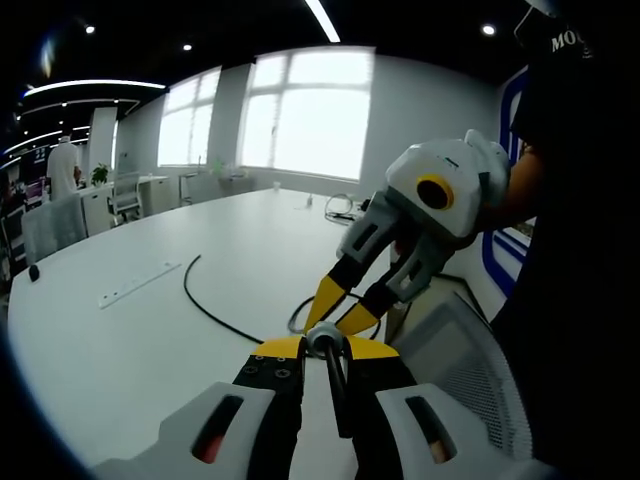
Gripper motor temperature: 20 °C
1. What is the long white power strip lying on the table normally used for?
It is used to supply electricity to several plugged-in devices from one outlet.
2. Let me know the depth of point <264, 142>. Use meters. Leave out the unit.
2.59
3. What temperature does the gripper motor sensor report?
The gripper motor sensor reports 20 °C.
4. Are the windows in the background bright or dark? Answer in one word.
Bright
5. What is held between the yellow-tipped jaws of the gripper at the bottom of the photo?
The gripper is holding a small grey round fitting with a black cable.
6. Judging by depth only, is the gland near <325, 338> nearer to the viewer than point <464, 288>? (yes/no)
Yes
